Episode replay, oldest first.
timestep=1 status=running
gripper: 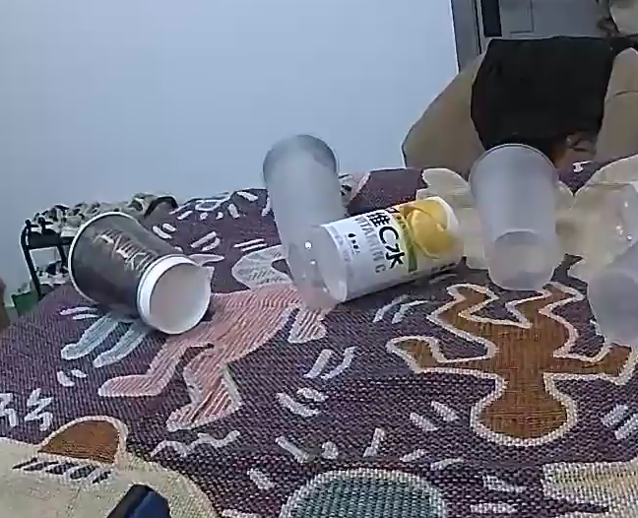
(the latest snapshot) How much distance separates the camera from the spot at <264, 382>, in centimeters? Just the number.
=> 39.0
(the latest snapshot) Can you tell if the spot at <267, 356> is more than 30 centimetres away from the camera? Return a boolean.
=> true
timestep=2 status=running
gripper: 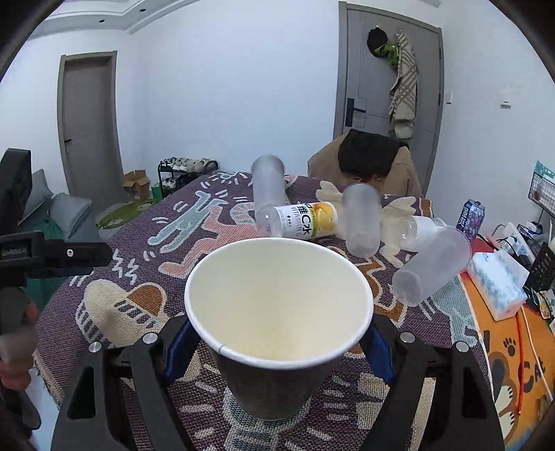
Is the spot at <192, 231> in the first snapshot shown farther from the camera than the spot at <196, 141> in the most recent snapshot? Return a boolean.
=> false
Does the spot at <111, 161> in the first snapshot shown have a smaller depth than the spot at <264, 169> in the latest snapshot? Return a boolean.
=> false
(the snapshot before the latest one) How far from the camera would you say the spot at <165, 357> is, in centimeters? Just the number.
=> 44.7
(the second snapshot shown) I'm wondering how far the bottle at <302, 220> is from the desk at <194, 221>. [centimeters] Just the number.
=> 22.8
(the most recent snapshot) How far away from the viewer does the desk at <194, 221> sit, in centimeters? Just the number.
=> 42.1
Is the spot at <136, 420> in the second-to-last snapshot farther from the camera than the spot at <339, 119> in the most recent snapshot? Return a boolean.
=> false
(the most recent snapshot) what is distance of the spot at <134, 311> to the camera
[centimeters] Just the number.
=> 22.1
